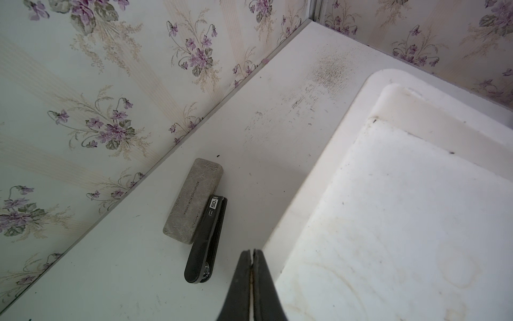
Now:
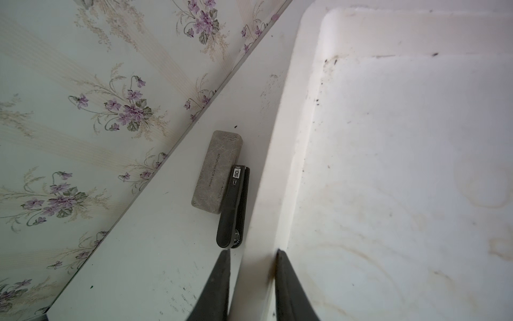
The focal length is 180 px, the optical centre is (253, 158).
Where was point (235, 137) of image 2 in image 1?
[216, 167]
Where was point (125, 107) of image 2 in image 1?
[107, 125]
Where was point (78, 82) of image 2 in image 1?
[61, 99]
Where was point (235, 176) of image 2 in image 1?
[211, 206]
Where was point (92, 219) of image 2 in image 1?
[46, 239]
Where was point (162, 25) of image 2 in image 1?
[158, 56]
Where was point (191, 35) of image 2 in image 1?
[185, 68]
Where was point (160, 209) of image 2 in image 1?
[128, 233]
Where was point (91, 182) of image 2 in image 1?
[54, 199]
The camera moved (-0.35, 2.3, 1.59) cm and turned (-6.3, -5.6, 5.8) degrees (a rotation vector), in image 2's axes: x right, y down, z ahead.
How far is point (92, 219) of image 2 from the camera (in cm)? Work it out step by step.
Same point in image 1: (46, 239)
Lens distortion: small
Without the rotation = (46, 239) rotated by (6.3, 5.6, -5.8) degrees = (97, 227)
Parallax in y = 227 - 219 = 8 px, too small to triangulate
Estimated depth ≈ 41.5 cm
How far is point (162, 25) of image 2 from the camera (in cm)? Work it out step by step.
Same point in image 1: (158, 56)
Lens distortion: small, but non-square pixels can throw off triangulation
Estimated depth ≈ 32.8 cm
